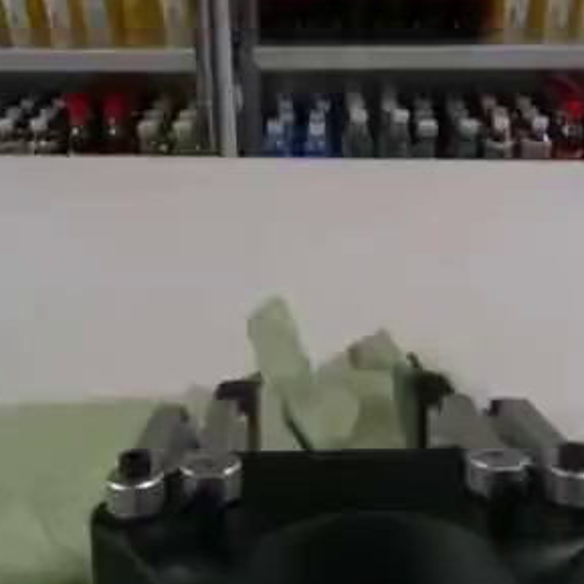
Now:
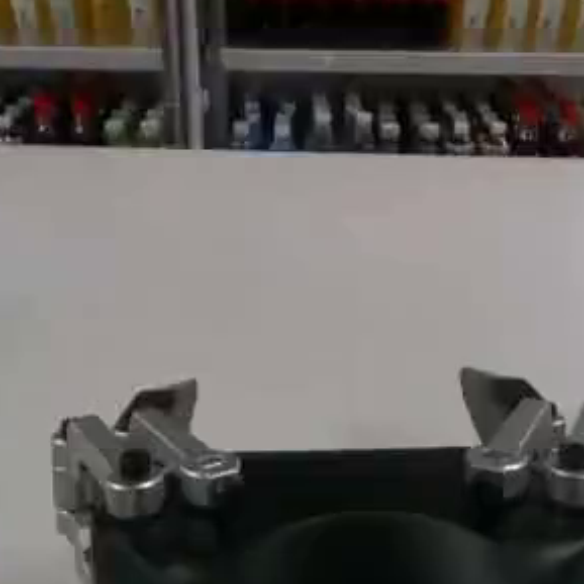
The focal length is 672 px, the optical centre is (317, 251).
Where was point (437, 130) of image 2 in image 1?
[475, 126]
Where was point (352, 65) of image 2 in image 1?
[388, 61]
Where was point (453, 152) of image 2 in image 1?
[492, 151]
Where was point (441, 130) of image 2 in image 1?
[480, 126]
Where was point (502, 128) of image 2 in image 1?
[543, 123]
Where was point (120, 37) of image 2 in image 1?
[152, 37]
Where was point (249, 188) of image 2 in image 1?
[284, 199]
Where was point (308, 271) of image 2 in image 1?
[348, 291]
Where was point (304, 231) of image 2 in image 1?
[343, 246]
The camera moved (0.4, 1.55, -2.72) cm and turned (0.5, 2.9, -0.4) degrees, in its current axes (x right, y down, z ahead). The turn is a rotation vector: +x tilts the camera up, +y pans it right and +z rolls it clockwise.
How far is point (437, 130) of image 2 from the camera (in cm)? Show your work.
In image 1: (475, 126)
Lens distortion: small
Without the rotation = (475, 126) rotated by (-0.5, -2.9, 0.4) degrees = (440, 134)
Shift in y = 134 - 130 = 4 px, too small to triangulate
Estimated depth ≈ 136.1 cm
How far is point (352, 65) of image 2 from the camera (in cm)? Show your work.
In image 1: (388, 61)
Lens distortion: small
Without the rotation = (388, 61) rotated by (-0.5, -2.9, 0.4) degrees = (355, 68)
Shift in x = 355 - 352 = 3 px, too small to triangulate
Estimated depth ≈ 127.9 cm
